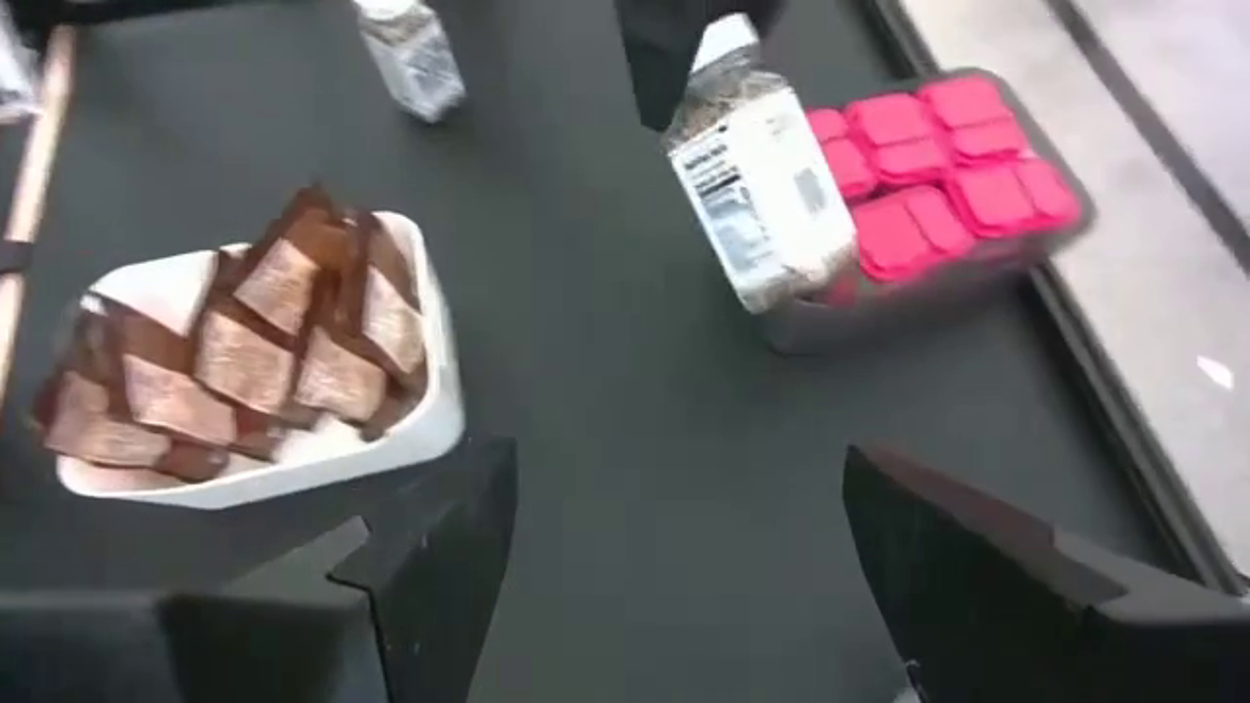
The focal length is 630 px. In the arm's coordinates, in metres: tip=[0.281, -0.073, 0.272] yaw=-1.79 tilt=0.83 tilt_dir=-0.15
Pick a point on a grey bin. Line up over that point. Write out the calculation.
Grey bin: pixel (918, 303)
Where the gripper would land: (682, 609)
Gap right in the picture ≈ 0.154 m
Gap up in the picture ≈ 0.176 m
Picture right, in the arm's axes = (cos(yaw), sin(yaw)) = (cos(-1.79), sin(-1.79)) = (-0.217, -0.976)
Picture up, in the arm's axes = (-sin(yaw), cos(yaw)) = (0.976, -0.217)
Move = gap right × picture right + gap up × picture up = 0.154 × (-0.217, -0.976) + 0.176 × (0.976, -0.217) = (0.138, -0.188) m
New position = tip + move = (0.281, -0.073) + (0.138, -0.188) = (0.419, -0.261) m
Length of the move = √(0.138² + (-0.188)²) = 0.233 m
Lined up already (within 0.02 m)? 0.233 ≥ 0.02, so no
